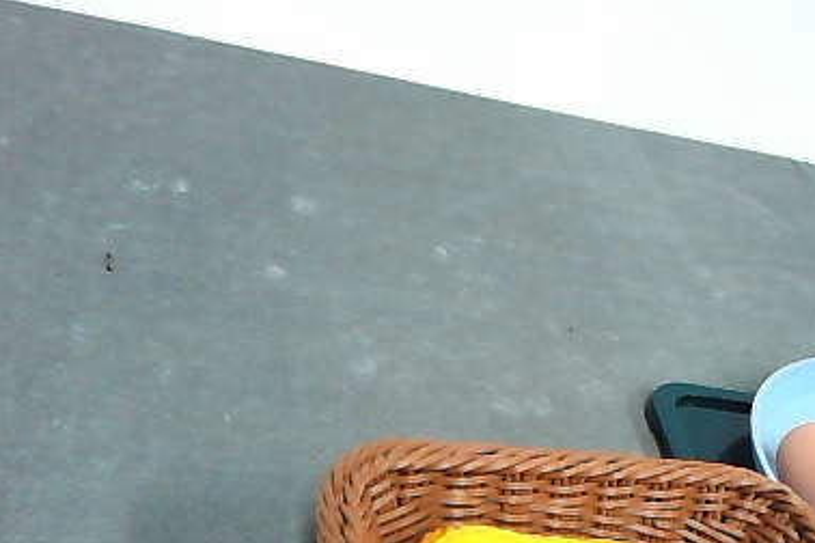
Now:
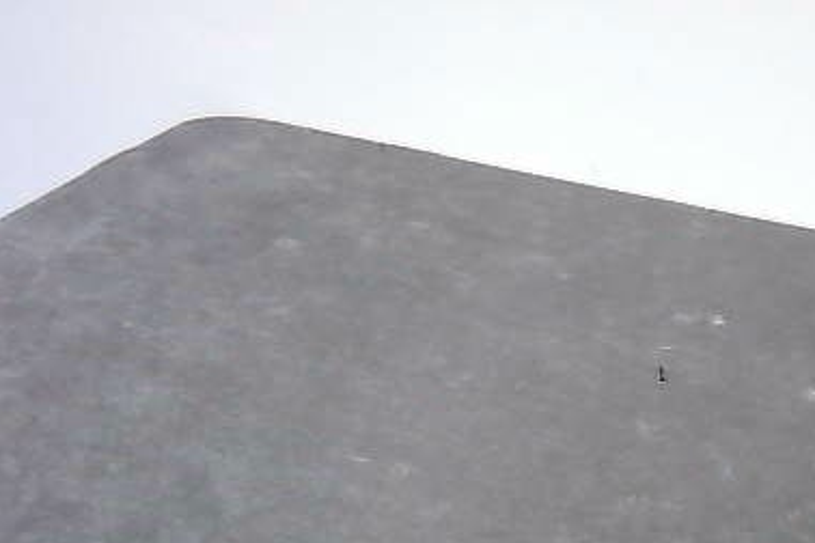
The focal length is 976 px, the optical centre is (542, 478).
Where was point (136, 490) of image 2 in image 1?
out of view
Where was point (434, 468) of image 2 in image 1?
out of view
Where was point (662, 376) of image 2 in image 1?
[109, 264]
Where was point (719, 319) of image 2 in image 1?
[182, 186]
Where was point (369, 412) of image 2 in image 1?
out of view
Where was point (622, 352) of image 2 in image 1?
[63, 238]
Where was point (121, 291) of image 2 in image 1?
out of view
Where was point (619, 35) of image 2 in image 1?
out of view
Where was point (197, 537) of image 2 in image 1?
out of view
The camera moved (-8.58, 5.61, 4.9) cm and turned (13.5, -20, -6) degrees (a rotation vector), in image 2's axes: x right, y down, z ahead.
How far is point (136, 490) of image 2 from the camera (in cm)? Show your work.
Same point in image 1: out of view, so can't triangulate
Depth by eye ≈ 34.3 cm
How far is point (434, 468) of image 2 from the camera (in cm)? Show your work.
Same point in image 1: out of view, so can't triangulate
Depth by eye ≈ 38.6 cm
